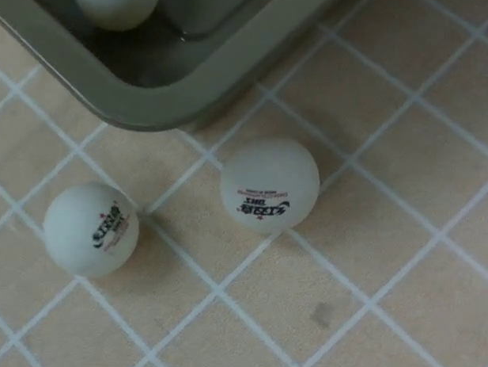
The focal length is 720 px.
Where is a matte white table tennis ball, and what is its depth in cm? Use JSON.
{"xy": [89, 226], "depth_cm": 28.5}
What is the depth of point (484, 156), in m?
0.300
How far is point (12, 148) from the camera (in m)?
0.344
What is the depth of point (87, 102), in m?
0.241
